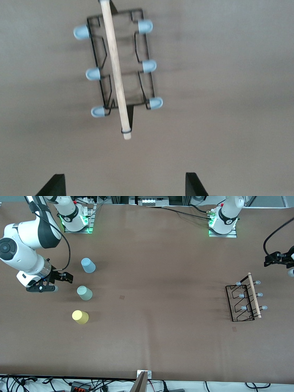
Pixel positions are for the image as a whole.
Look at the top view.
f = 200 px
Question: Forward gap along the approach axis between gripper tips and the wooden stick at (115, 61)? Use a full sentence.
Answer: For the fingertips to be even with the wooden stick at (115, 61), the arm must advance 17.7 centimetres.

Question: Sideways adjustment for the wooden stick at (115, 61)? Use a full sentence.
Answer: The lateral move that lines the hand up with the wooden stick at (115, 61) is 2.9 centimetres to the left.

